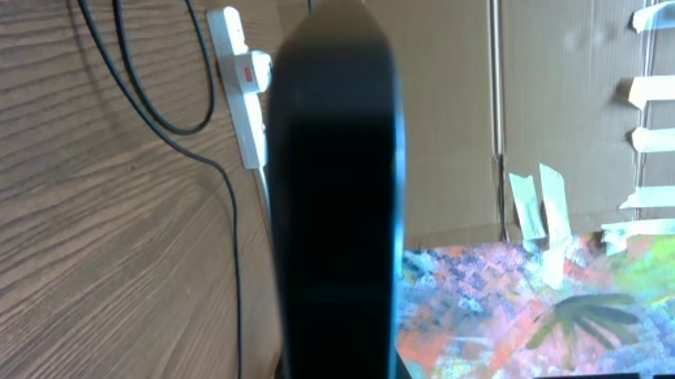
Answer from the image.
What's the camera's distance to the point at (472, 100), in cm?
Around 92.0cm.
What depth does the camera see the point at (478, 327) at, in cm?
Around 110.7cm.
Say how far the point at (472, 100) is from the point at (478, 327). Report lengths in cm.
Looks like 59.8cm.
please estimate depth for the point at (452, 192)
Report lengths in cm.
The point at (452, 192) sits about 99.2cm away.
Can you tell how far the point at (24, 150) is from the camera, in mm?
Roughly 246mm.
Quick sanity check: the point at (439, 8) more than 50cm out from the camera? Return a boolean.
true
